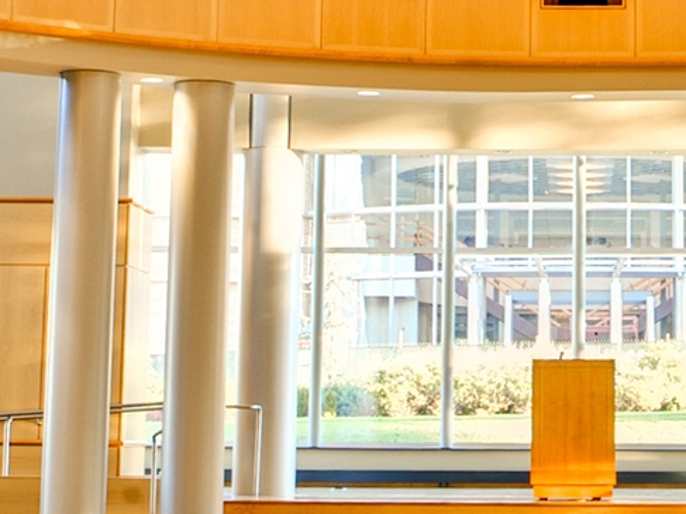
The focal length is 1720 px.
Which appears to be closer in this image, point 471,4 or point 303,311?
point 471,4

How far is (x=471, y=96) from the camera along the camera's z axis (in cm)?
942

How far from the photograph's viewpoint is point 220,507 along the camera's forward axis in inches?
357

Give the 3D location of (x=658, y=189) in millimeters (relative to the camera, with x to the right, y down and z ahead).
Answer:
(2801, -604, 15059)

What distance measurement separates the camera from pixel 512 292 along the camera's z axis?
15280 millimetres

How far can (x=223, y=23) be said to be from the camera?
8.61 m

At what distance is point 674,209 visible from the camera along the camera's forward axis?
15.0 meters

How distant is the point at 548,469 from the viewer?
36.5 ft

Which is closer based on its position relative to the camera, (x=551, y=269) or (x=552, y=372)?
(x=552, y=372)

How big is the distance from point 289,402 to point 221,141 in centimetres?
377

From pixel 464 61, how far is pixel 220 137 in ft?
4.46

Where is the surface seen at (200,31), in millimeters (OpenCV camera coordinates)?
(-681, -1104, 8600)

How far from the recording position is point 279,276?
12390 millimetres

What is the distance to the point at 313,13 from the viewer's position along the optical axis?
8.66 metres

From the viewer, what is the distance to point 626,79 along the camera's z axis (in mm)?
8803

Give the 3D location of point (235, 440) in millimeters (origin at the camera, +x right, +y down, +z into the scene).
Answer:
(-728, 1279, 12194)

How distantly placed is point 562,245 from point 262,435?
413 centimetres

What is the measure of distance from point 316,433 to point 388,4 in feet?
23.7

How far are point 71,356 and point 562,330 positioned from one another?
24.3 ft

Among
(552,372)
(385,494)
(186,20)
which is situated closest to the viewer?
(186,20)

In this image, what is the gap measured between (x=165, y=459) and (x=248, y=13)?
234cm

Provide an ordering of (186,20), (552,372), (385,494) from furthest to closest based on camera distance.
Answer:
1. (385,494)
2. (552,372)
3. (186,20)

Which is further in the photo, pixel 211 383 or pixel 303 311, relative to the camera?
pixel 303 311
